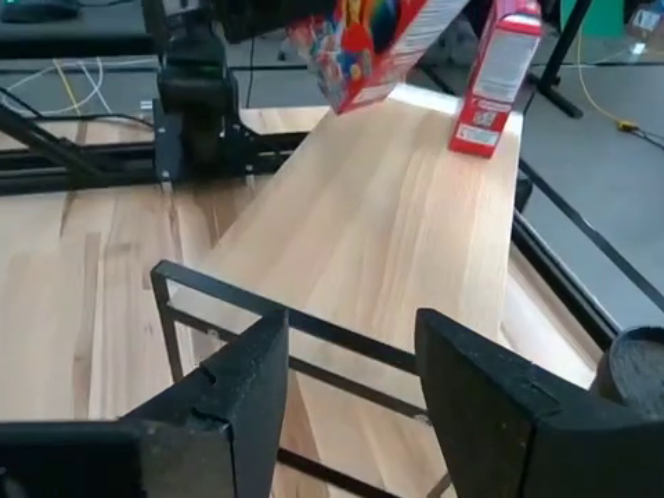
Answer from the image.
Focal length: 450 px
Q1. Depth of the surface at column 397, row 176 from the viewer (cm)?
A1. Depth: 39.8 cm.

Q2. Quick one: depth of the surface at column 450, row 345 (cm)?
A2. Roughly 8.5 cm from the viewpoint.

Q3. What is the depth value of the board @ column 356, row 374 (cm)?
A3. About 25.2 cm.

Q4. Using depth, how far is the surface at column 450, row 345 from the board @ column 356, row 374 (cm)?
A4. Looks like 17.5 cm.

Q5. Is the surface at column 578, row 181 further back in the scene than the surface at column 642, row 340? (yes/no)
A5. Yes

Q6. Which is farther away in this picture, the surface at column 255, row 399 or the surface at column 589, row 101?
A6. The surface at column 589, row 101 is the more distant one.

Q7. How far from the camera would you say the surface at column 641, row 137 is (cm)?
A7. I'd estimate 287.7 cm.

